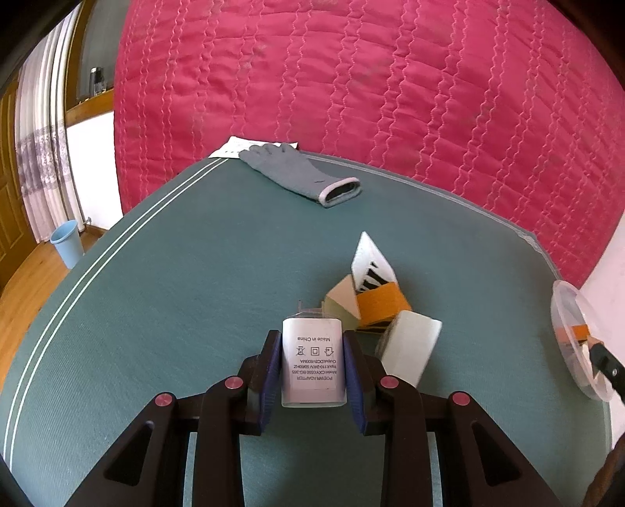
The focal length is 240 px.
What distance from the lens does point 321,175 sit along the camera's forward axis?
0.33 metres

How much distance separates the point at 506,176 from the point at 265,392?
61.4 centimetres

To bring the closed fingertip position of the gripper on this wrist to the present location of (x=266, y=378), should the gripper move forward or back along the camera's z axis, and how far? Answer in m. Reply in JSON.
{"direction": "back", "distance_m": 0.047}

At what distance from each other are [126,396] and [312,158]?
0.44 meters

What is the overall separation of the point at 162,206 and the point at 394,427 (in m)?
0.31

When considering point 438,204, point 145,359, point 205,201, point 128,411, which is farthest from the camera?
point 438,204

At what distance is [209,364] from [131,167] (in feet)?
2.28

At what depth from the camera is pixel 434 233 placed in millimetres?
295

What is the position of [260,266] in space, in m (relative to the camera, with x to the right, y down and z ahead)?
(-0.045, -0.006, 0.201)

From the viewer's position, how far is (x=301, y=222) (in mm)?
258

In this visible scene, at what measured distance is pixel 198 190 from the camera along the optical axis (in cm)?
28.1

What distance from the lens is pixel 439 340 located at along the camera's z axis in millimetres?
175

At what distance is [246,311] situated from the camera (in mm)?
168

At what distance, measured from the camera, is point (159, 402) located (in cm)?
6.2

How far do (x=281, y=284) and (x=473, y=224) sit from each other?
1.188 feet

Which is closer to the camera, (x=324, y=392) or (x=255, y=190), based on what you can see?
(x=324, y=392)

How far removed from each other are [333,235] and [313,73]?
0.35m

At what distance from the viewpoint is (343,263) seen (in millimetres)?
221

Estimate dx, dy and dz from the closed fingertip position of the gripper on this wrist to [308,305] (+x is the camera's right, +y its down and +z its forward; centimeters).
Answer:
(-0.4, -1.1, 5.1)

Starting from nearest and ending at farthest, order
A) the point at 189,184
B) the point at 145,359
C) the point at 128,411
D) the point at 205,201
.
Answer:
the point at 128,411 < the point at 145,359 < the point at 205,201 < the point at 189,184

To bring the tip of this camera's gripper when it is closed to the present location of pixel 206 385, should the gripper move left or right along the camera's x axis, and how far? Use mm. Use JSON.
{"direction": "left", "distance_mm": 65}

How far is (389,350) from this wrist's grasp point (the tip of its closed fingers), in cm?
4.8

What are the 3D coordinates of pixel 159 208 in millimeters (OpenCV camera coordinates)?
(-187, -80, 241)

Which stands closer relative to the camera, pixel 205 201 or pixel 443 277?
pixel 443 277

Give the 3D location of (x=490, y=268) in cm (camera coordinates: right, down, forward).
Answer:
(24.4, -0.8, 26.8)

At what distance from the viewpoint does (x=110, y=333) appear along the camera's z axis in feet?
0.42

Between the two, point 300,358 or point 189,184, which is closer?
point 300,358
